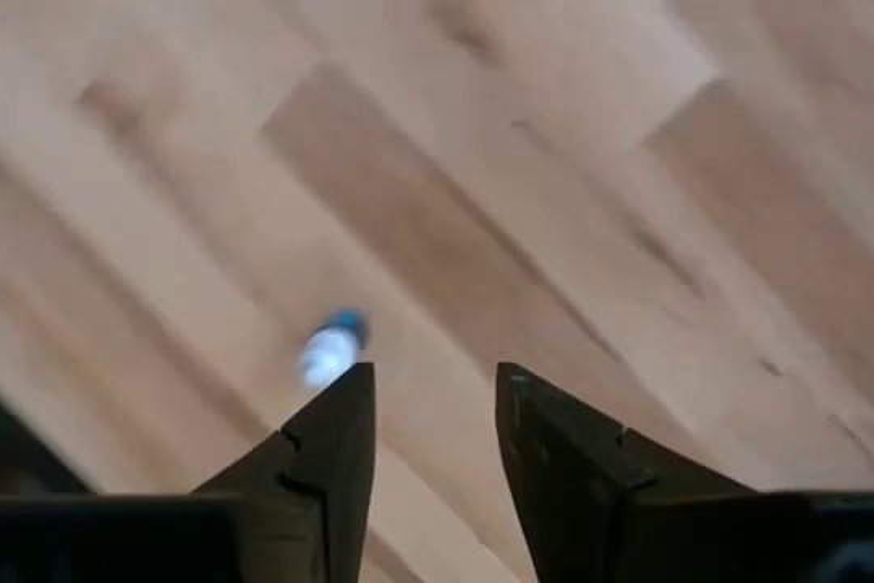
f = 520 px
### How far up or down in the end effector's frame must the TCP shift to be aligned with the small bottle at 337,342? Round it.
down by 1 in

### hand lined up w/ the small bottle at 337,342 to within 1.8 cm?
no

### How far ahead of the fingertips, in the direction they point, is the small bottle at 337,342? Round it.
3 in

